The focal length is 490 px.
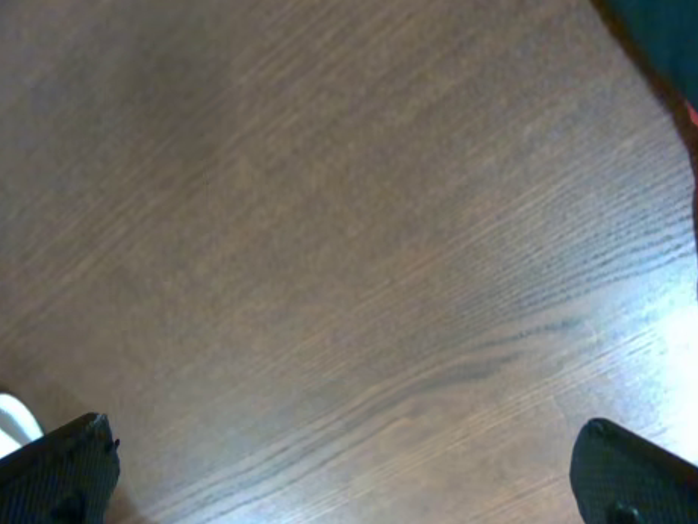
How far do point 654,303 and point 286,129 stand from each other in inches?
8.01

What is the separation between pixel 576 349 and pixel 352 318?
0.384ft

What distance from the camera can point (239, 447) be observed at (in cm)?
29.6

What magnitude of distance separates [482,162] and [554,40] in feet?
0.206

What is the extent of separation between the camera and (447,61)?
0.233 meters

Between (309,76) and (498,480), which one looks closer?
(309,76)

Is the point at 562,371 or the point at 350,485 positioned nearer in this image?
the point at 562,371

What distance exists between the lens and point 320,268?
0.868ft

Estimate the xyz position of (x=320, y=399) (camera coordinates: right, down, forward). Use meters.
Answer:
(-0.016, 0.078, 0.281)

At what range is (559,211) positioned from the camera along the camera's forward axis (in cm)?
24.0

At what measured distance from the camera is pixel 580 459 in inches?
3.68

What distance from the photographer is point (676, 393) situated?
251 mm

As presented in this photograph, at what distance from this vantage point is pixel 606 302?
24.6 centimetres

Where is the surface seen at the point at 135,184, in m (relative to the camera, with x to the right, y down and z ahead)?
(-0.118, -0.043, 0.270)

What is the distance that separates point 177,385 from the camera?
11.53 inches

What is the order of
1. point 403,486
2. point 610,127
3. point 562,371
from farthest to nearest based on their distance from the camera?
point 403,486 > point 562,371 > point 610,127

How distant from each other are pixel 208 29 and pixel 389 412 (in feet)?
0.739

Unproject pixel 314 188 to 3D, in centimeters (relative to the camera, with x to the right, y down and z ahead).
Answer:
(-1.8, -3.8, 25.6)

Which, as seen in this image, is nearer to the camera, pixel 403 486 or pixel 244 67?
pixel 244 67

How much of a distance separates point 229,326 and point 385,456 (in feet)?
0.383

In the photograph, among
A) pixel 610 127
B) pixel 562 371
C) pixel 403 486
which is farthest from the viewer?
pixel 403 486

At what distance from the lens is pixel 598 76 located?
0.225 metres

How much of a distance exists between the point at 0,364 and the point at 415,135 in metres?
0.294
